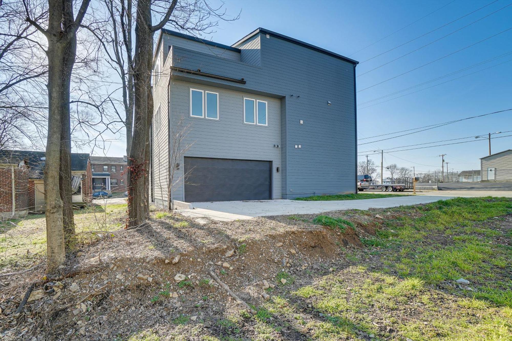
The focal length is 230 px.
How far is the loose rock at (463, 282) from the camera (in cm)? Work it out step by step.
Edges: (455, 280), (469, 283)
Actual span: about 19.2 cm
Apparent span = sqrt((469 - 455)^2 + (283 - 280)^2) = 14 px
Depth = focal length * actual span / apparent span = 230 * 19.2 / 14 = 315.4 cm
